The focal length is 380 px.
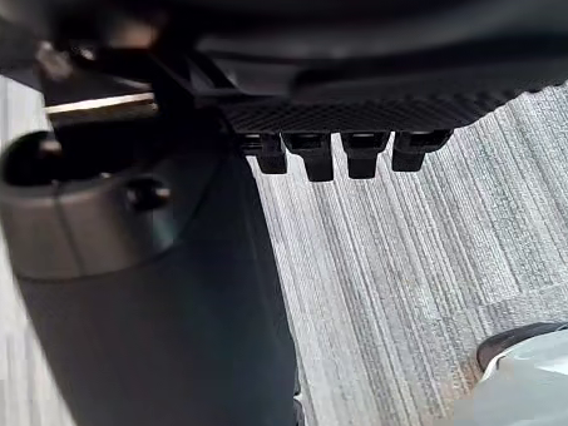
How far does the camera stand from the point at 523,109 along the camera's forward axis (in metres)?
0.554

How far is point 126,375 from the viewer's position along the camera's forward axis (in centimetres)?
5.7

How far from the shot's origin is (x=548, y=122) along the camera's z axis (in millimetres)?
537

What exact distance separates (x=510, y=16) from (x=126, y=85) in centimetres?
4.8

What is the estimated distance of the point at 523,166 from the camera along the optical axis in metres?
0.537

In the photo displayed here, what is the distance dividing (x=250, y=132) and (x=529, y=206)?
0.576 meters

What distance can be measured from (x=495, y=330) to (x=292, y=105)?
564 millimetres

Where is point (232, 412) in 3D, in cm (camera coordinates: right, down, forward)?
(-0.8, 3.4, 6.4)

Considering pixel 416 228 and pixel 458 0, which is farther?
pixel 416 228

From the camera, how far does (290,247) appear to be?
0.659 m

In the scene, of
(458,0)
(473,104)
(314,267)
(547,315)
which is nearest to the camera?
(458,0)

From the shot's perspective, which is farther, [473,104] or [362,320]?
[362,320]

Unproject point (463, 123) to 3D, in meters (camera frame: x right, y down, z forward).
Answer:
(0.035, -0.018, 0.072)

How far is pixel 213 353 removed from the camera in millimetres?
60

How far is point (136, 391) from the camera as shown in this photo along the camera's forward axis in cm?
5.8

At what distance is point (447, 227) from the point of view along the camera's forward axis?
22.07 inches

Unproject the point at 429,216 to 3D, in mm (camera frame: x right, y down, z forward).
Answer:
(228, 5, 575)

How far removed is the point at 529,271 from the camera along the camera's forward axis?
506mm

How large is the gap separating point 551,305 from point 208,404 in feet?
1.899

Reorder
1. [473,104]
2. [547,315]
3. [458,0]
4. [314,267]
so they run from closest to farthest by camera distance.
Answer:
1. [458,0]
2. [473,104]
3. [547,315]
4. [314,267]

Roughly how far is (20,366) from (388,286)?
2.624 ft

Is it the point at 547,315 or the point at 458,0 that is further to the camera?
the point at 547,315

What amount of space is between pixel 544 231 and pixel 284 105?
58.2cm
